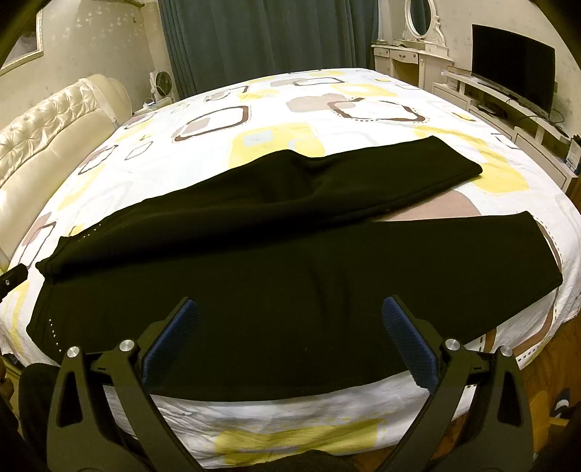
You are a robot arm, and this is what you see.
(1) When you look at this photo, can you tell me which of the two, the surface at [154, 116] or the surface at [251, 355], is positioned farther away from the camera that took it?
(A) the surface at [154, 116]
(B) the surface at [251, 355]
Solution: A
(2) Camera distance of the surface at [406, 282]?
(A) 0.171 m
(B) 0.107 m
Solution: A
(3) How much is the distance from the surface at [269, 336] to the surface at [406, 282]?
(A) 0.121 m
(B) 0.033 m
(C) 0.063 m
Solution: A
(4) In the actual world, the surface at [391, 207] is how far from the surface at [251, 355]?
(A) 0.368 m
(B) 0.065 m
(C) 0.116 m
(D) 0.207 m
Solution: D
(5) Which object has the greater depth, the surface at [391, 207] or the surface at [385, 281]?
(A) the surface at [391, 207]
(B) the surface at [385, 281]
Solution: A
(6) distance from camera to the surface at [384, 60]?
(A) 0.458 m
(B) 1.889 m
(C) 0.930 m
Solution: B
